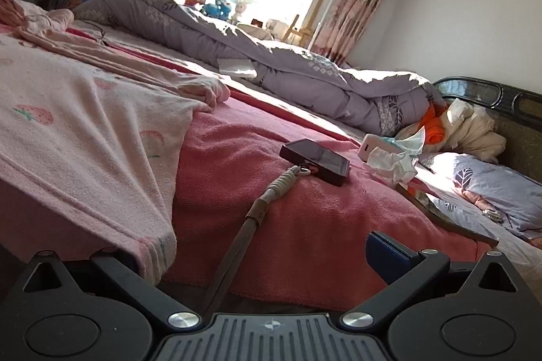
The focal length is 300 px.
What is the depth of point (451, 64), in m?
1.572
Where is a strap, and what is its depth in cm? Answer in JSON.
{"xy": [262, 206], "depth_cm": 22.6}
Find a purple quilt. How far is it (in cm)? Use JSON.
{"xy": [266, 64], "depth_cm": 118.1}
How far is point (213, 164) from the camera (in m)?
0.248
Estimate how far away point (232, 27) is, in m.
1.222
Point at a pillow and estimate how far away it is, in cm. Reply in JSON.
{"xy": [504, 190], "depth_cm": 64.8}
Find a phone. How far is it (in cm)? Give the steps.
Location: (315, 160)
Endpoints: (285, 143), (347, 176)
Apparent size = sqrt((347 - 285)^2 + (176 - 143)^2) = 70 px
Real size: about 7.7 cm
Depth = focal length * real size / apparent size = 300 * 7.7 / 70 = 33.0 cm
